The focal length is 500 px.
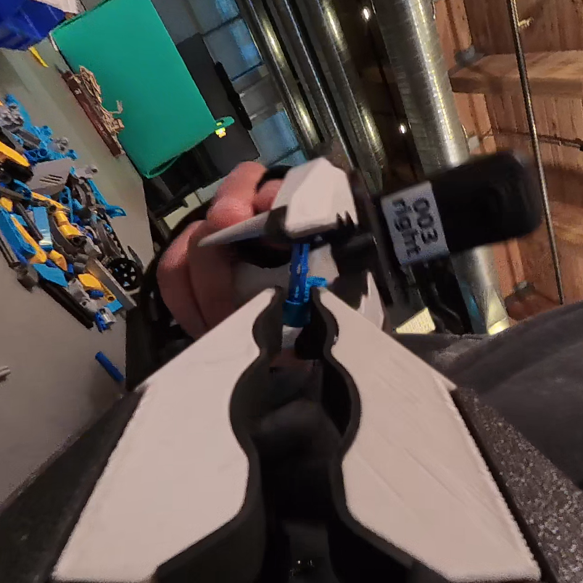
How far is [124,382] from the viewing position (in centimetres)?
34.5

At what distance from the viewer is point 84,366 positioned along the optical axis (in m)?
0.304

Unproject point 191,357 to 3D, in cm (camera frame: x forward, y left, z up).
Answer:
(10.3, 2.1, -1.5)

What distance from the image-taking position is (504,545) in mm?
63

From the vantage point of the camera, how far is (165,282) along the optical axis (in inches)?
10.38

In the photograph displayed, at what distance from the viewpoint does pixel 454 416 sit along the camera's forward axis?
0.282 feet

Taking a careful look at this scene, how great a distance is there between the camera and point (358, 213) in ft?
0.783

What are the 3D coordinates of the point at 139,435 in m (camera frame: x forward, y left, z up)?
(0.083, 0.026, -0.025)

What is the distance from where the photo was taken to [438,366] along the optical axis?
0.399 metres

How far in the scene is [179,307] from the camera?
26.3 centimetres

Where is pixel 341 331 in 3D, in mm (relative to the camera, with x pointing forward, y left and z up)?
(111, -11, -10)

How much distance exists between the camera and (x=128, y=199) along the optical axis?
940 mm
